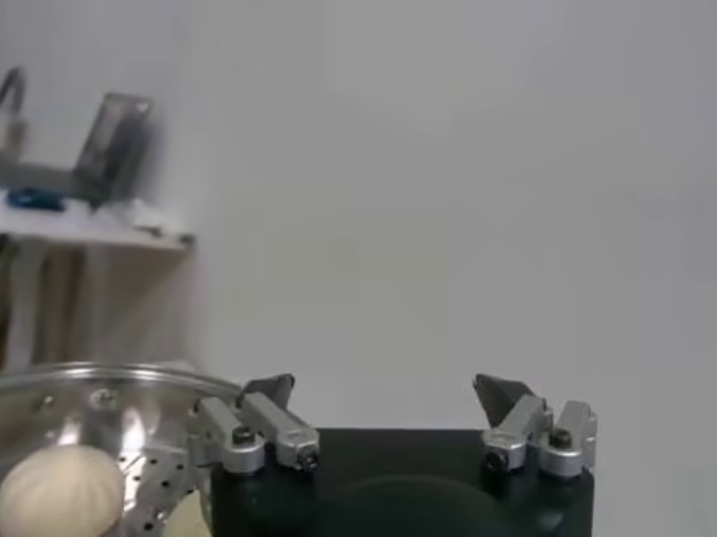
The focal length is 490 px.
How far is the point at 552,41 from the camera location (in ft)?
1.556

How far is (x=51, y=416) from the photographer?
38.4 cm

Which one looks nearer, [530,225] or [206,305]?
[530,225]

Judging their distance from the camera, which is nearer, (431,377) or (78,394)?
(78,394)

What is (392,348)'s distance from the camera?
588 mm

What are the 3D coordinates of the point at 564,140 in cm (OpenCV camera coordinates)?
(19.5, -12.1, 45.7)

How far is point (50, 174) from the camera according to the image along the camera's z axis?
3.959 ft

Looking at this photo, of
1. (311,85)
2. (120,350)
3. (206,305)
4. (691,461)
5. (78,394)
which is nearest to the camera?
(691,461)

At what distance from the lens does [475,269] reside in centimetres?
51.4

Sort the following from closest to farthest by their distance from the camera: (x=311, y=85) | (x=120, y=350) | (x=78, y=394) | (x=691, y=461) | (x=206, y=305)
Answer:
(x=691, y=461) → (x=78, y=394) → (x=311, y=85) → (x=206, y=305) → (x=120, y=350)

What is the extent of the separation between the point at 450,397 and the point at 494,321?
9.8 centimetres

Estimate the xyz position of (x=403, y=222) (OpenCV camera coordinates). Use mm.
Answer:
(55, -56, 589)

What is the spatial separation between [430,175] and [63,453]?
0.438 metres

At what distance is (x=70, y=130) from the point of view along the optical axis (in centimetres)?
143.4

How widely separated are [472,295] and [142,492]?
351 millimetres

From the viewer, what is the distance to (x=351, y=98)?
26.45 inches

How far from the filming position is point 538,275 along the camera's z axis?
0.462m

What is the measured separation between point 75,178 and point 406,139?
1004 millimetres

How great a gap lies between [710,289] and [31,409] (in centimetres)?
52.7

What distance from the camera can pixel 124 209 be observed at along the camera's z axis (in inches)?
41.07

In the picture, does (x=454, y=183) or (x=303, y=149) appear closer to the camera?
(x=454, y=183)

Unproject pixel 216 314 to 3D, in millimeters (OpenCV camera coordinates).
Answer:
(-256, 83, 878)

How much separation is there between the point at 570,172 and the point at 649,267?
11.3 cm
